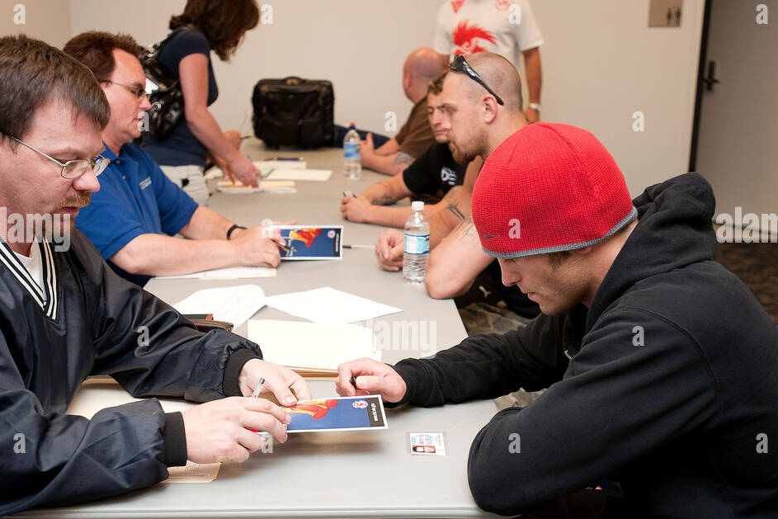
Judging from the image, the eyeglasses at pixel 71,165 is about 16cm long.
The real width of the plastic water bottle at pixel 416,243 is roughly 6cm.
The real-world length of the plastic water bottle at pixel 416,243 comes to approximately 18cm.
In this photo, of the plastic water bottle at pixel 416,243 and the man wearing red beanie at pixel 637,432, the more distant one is the plastic water bottle.
